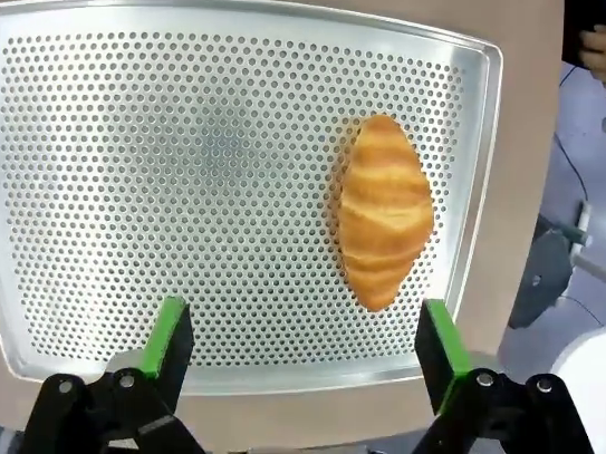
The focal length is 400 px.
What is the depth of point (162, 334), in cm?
11.2
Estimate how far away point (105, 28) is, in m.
0.232
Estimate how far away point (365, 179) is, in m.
0.260
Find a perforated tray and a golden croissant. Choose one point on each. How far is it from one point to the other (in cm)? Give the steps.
Perforated tray: pixel (160, 138), depth ≈ 26.0 cm
Golden croissant: pixel (385, 214), depth ≈ 25.5 cm
Offset in the image plane ≈ 15.8 cm
Depth offset = 26.0 − 25.5 = 0.5 cm
Total distance = √(offset in the image plane² + depth offset²) = √(15.8² + 0.5²) = 15.8 cm
